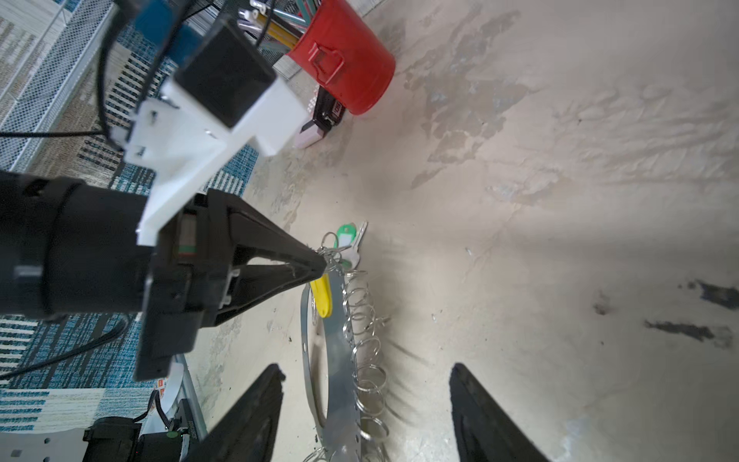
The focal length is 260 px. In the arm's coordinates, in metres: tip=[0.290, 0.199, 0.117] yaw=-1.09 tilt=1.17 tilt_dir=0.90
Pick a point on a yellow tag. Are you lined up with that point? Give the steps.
Yellow tag: at (324, 294)
Where the gripper would land if it went straight down: (481, 382)
Gap right in the picture ≈ -0.114 m
Gap up in the picture ≈ 0.069 m
Picture right, in the arm's axes = (cos(yaw), sin(yaw)) = (cos(-1.09), sin(-1.09)) = (0.462, -0.887)
Picture up, in the arm's axes = (-sin(yaw), cos(yaw)) = (0.887, 0.462)
Move = gap right × picture right + gap up × picture up = -0.114 × (0.462, -0.887) + 0.069 × (0.887, 0.462) = (0.009, 0.133) m
New position = tip + move = (0.290, 0.199) + (0.009, 0.133) = (0.299, 0.332) m
Length of the move = √(0.009² + 0.133²) = 0.133 m
Lined up (within 0.02 m)? 0.133 ≥ 0.02, so no
